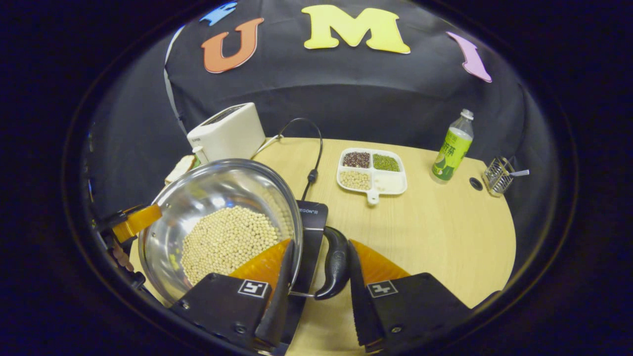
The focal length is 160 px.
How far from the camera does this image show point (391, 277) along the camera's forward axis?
0.246 ft

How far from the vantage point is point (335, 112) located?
0.52 metres

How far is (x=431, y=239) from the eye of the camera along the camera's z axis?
0.22 metres

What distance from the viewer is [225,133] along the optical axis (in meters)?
0.30

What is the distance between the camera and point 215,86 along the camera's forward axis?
0.43m

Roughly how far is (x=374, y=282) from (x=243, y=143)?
424mm

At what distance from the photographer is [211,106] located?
50.4cm

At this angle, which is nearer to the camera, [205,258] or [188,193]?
[205,258]

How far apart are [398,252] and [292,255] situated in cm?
19.1

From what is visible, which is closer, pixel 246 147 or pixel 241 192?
pixel 241 192

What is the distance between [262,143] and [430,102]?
611 mm

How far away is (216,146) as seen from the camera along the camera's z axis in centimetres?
29.0

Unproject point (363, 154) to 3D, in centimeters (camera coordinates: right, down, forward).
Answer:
(11.8, -8.3, 39.7)

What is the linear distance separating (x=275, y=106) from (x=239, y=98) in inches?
6.37

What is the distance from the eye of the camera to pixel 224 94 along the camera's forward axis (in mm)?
467

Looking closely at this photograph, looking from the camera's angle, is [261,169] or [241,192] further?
[241,192]

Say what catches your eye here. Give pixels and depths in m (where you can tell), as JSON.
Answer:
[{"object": "induction cooktop", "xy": [307, 233]}, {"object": "worktop", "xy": [434, 233], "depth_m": 0.226}]

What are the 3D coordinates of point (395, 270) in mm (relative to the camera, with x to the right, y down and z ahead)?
(52, 68, 82)
